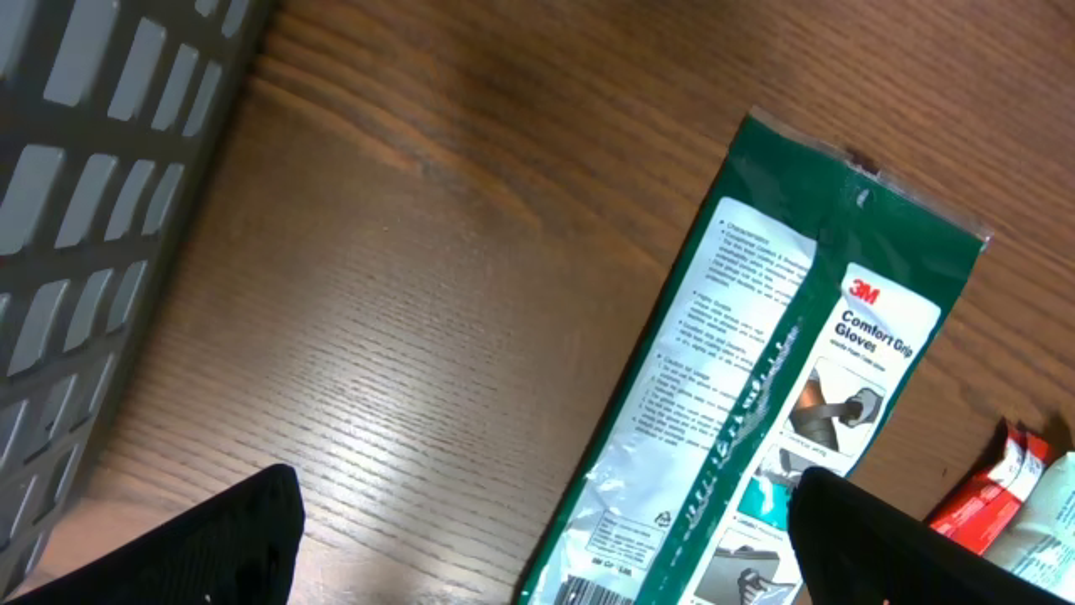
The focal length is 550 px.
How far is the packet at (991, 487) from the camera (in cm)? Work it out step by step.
Real size ~ 2.8 cm
Edge pixels: (975, 474), (1019, 509)
Size in the image = sqrt((1019 - 975)**2 + (509 - 474)**2) = 56 px
Distance = focal length * real size / size in the image = 550 * 2.8 / 56 = 27.5 cm
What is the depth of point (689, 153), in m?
0.253
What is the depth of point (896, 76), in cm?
25.9
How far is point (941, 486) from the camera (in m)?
0.293
